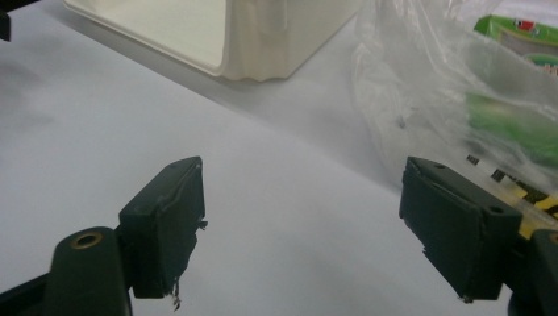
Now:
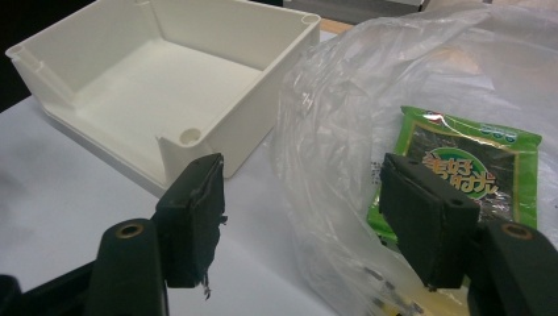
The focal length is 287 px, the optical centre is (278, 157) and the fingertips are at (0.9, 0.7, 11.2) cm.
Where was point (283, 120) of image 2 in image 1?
out of view
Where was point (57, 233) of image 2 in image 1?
[80, 123]
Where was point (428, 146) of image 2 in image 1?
[519, 51]
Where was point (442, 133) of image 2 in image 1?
[534, 41]
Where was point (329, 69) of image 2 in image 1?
out of view
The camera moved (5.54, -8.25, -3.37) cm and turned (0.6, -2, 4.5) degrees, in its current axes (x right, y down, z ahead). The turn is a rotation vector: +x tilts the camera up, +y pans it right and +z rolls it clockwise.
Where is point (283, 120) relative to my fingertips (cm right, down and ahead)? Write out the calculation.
Same point in image 1: out of view, so can't triangulate
Estimated depth ≈ 17.6 cm
Right of the camera = (x - centre x) × depth / focal length = (283 - 278) × 17.6 / 287 = 0.3 cm
Down from the camera = (y - centre y) × depth / focal length = (120 - 157) × 17.6 / 287 = -2.3 cm
From the fingertips = (right, down, depth) - fingertips = (0.3, -2.3, 17.6) - (0.9, 0.7, 11.2) = (-0.6, -3.0, 6.4) cm
Between the fingers? no
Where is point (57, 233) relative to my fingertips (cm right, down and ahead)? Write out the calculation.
Same point in image 1: (80, 123)
Lens distortion: small
With the camera's turn undone = (80, 123) rotated by (-0.6, 2, -4.5) degrees = (93, 142)
Disparity in y = 142 - 233 = -91 px
Pixels from centre = 142 - 157 = -15 px
Depth = (focal length × move down - pixels from centre × move ahead) / disparity = (287 × (-8.25) - (-15) × (-3.37)) / (-91) = (-2367.75 - 50.55) / (-91) = -2418.3 / (-91) = 26.6 cm
Right of the camera ≈ -20.7 cm
Down from the camera ≈ 7.1 cm
From the fingertips = (right, down, depth) - fingertips = (-20.7, 7.1, 26.6) - (0.9, 0.7, 11.2) = (-21.6, 6.4, 15.4) cm
Between the fingers? no
